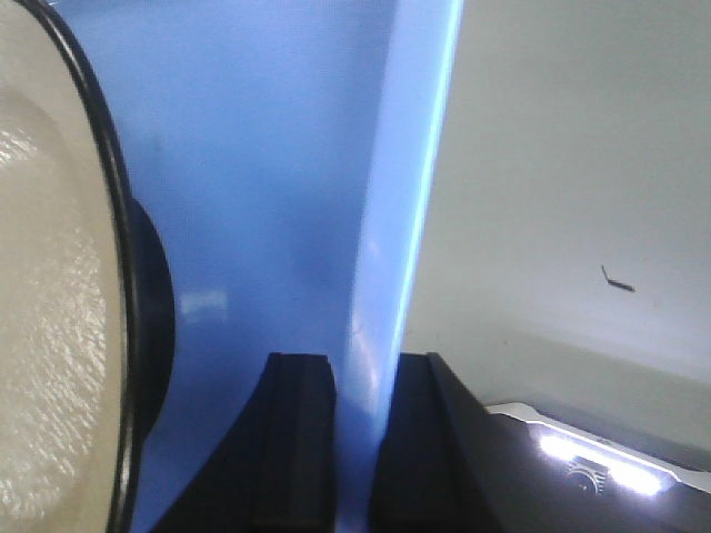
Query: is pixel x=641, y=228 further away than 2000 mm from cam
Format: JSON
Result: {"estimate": false}
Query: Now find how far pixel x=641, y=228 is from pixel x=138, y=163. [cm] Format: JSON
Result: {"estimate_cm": 93.3}
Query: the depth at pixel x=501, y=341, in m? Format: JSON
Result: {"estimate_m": 1.043}
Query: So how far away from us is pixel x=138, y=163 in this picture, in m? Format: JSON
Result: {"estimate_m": 0.176}
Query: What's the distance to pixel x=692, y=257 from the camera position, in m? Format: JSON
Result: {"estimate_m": 0.955}
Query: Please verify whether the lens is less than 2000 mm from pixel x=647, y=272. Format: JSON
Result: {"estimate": true}
